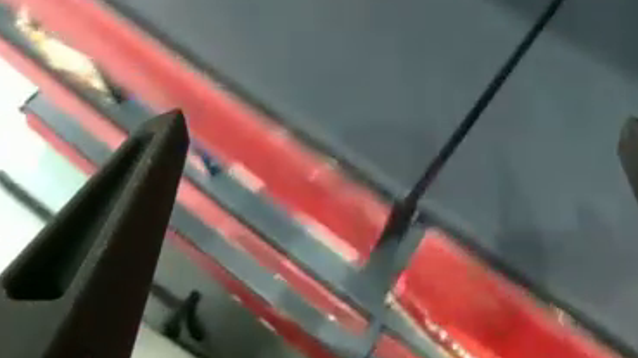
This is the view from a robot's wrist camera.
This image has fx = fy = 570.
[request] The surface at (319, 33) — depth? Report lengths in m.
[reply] 0.301 m
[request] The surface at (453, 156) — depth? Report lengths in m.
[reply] 0.271 m
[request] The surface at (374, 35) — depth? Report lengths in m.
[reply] 0.299 m
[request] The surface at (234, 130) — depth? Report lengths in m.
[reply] 0.302 m
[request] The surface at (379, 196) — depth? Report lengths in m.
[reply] 0.268 m
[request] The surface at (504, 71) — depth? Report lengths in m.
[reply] 0.289 m
